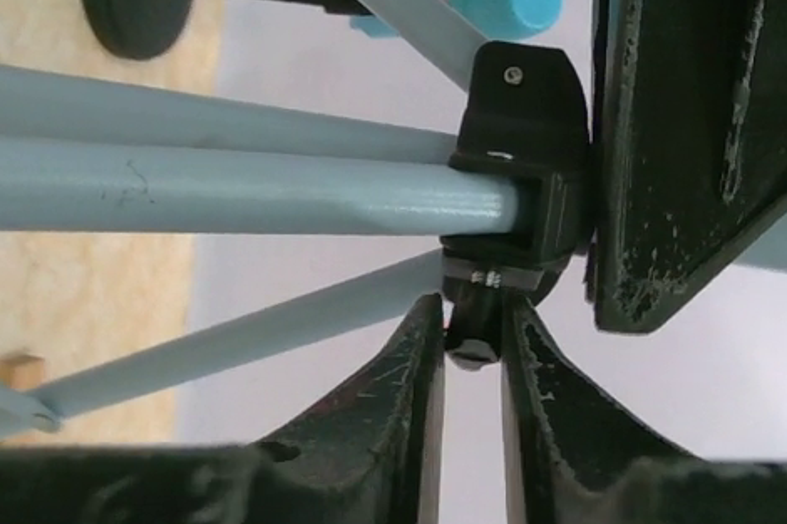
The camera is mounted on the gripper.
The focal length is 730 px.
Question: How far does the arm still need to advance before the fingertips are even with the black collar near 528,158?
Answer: Around 1.6 centimeters forward.

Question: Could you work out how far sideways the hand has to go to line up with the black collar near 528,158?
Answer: About 1.1 centimeters to the right, I think.

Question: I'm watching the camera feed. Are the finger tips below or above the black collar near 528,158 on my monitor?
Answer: The finger tips appear below the black collar near 528,158 in the picture.

